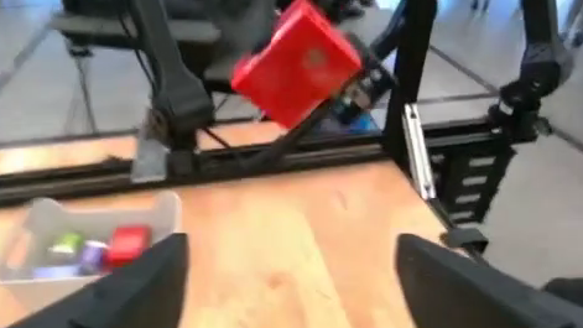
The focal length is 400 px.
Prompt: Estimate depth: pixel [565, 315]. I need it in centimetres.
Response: Approximately 6.7 centimetres.

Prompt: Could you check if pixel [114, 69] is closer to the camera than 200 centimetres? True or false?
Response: False.

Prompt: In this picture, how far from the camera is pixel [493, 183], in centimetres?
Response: Approximately 81.4 centimetres.

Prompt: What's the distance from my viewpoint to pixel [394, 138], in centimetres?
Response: Approximately 70.9 centimetres.

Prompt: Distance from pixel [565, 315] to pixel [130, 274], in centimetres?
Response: Approximately 7.6 centimetres.

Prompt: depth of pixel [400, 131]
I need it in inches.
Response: Approximately 27.5 inches.

